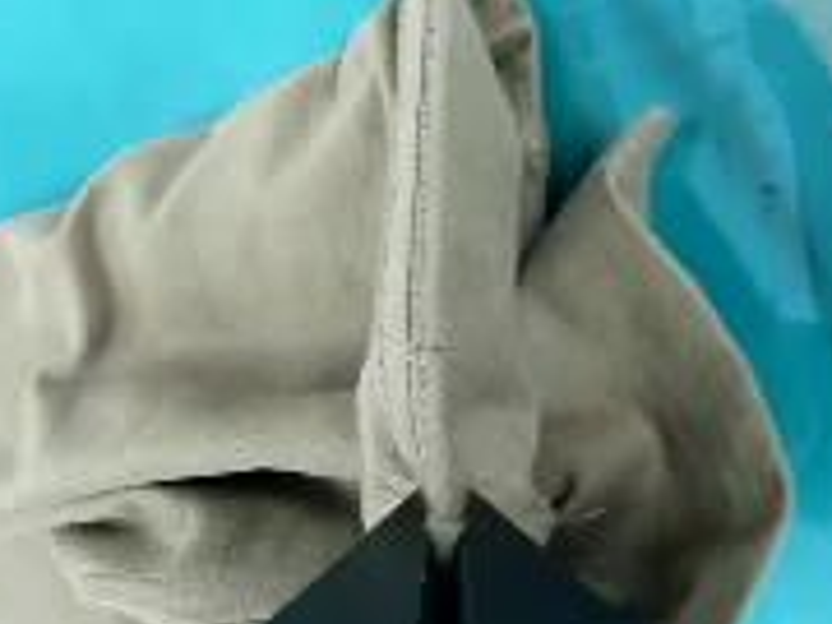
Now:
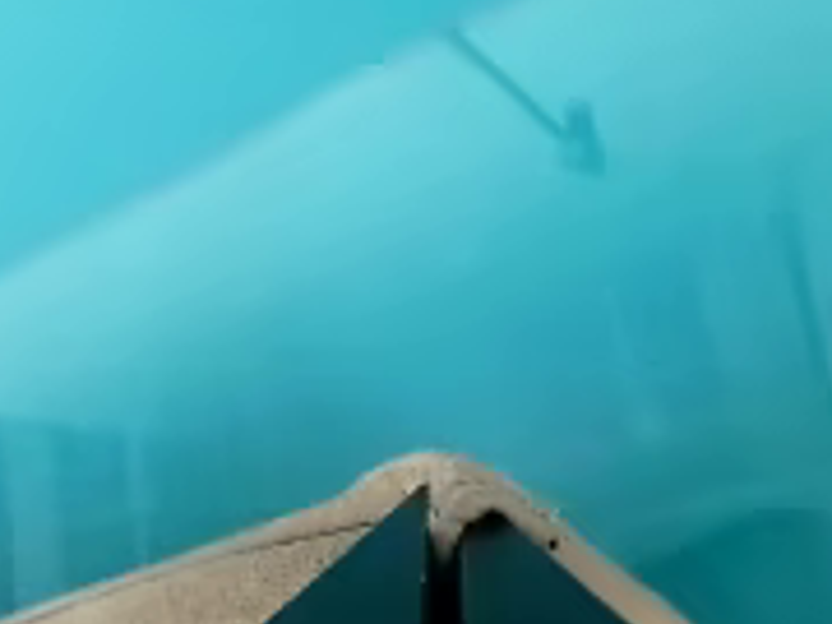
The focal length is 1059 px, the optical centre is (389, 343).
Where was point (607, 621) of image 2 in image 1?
on the gripper
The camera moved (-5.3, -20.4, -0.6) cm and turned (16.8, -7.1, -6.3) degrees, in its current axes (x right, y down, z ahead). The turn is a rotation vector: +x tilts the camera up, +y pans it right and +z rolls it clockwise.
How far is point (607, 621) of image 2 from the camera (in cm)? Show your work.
In image 1: it moves with the camera, so can't triangulate
Depth ~ 11.5 cm
